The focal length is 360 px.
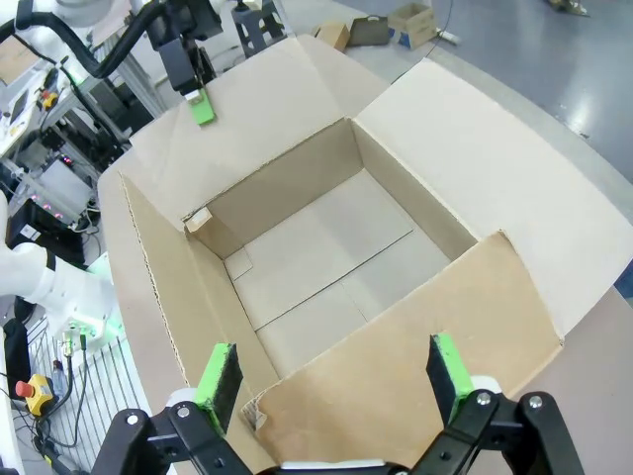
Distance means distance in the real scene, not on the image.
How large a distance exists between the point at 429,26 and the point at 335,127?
1933mm

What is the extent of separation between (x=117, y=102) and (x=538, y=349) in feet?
8.357

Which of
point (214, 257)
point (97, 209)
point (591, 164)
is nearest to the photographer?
point (214, 257)

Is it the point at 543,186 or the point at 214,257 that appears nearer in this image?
the point at 543,186

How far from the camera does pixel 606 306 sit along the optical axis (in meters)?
0.325

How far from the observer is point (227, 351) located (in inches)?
5.13

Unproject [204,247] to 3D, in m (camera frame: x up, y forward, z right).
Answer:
(-0.001, 0.460, -0.150)

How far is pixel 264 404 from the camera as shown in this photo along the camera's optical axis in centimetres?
24.4

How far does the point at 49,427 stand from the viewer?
2.016 ft

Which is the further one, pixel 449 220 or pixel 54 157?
pixel 54 157

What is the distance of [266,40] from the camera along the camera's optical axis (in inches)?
86.23

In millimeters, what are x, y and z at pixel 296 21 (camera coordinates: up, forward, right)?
(1803, 2465, -171)

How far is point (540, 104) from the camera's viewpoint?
1469mm

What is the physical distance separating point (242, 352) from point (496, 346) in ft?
0.798

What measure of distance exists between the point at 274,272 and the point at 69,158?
200.6 centimetres

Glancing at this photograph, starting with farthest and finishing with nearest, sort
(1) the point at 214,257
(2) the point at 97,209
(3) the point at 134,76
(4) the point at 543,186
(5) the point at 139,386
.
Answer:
1. (2) the point at 97,209
2. (3) the point at 134,76
3. (5) the point at 139,386
4. (1) the point at 214,257
5. (4) the point at 543,186

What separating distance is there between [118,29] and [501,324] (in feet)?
6.308

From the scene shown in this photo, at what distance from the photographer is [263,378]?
364mm

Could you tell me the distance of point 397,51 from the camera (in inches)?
74.66

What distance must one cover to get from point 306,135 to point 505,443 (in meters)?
0.387

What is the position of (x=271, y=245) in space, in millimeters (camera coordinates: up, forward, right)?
(2, 491, -64)

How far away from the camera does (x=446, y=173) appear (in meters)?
0.344

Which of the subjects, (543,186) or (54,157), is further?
(54,157)
